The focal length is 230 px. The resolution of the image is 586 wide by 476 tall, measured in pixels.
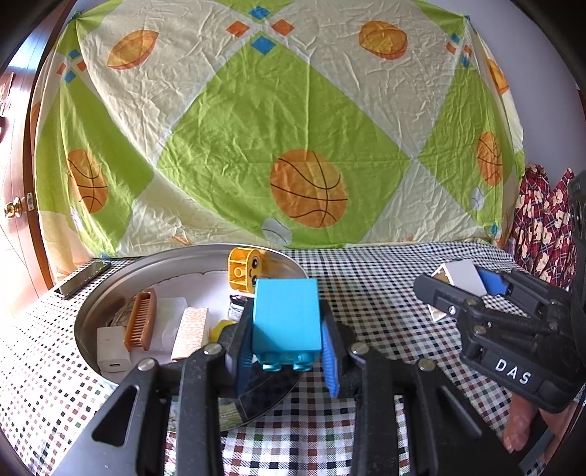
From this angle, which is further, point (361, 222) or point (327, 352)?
point (361, 222)

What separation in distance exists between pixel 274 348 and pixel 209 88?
1.434ft

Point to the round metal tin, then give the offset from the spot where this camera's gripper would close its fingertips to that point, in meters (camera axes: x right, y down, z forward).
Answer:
[110,293], offset (-0.235, 0.023, 0.096)

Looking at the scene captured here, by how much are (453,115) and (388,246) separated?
1.287 feet

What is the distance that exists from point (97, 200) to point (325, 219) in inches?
20.53

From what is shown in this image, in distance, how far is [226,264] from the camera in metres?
0.349

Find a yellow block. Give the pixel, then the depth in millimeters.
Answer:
(244, 271), 297 millimeters

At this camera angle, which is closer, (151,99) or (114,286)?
(114,286)

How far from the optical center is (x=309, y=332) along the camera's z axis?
9.6 cm

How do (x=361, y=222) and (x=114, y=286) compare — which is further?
(x=361, y=222)

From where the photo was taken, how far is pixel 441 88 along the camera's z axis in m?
0.336

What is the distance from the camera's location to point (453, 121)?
36.8 centimetres

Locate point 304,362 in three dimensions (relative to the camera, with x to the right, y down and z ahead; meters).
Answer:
(0.008, 0.050, 0.091)

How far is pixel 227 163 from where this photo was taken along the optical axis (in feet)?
1.265

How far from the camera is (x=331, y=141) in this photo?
0.384 meters

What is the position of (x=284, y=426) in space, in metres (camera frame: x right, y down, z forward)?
(-0.002, 0.137, 0.134)

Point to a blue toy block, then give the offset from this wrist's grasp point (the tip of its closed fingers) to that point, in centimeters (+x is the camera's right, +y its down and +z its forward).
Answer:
(286, 319), offset (0.0, -0.3, -3.1)

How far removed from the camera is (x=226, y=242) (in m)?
0.473

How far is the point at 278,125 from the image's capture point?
1.196 feet

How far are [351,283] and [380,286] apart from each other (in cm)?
5.0
